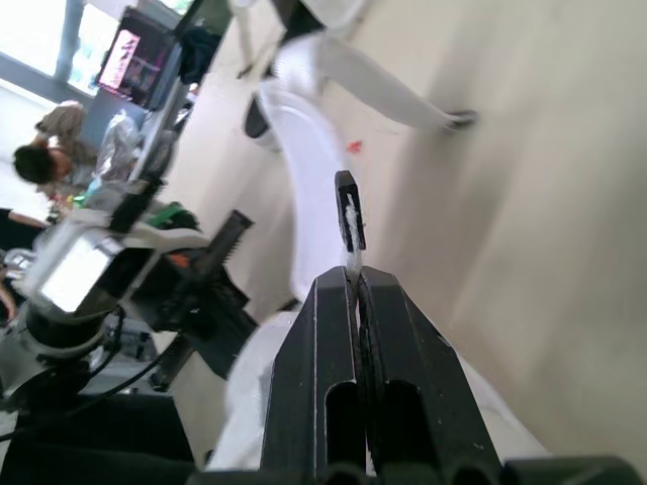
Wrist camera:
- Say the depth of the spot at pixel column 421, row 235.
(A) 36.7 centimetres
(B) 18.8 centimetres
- B
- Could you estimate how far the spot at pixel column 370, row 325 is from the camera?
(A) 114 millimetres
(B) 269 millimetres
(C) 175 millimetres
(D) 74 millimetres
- D
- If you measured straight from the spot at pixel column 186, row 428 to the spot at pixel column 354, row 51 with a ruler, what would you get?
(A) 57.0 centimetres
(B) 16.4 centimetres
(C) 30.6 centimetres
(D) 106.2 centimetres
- C
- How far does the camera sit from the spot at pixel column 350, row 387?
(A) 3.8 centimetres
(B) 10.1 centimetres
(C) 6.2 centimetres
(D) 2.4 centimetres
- C
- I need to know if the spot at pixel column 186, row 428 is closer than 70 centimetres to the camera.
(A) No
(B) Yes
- B
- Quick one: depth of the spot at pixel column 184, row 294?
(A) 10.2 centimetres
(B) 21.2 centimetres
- B
